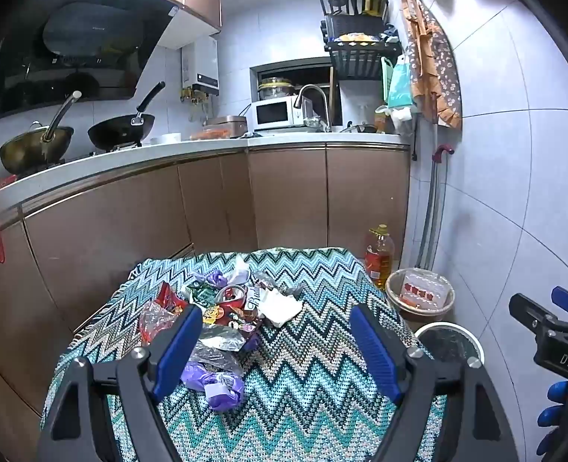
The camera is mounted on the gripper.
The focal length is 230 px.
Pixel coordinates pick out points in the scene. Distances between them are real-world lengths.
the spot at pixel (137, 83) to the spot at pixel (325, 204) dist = 1283 millimeters
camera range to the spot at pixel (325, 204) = 1249 millimeters
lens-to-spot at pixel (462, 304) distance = 627 millimeters
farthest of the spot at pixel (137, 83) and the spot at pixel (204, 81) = the spot at pixel (204, 81)
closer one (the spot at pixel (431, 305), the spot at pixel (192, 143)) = the spot at pixel (431, 305)
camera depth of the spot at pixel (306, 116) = 1563 millimeters
